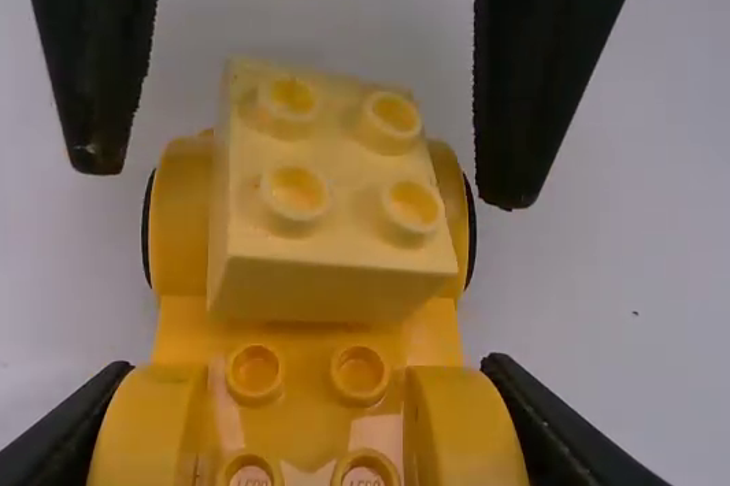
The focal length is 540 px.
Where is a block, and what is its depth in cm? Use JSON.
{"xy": [328, 230], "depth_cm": 7.4}
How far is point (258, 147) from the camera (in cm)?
7.8
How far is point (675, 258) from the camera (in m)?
0.12
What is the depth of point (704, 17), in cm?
18.1
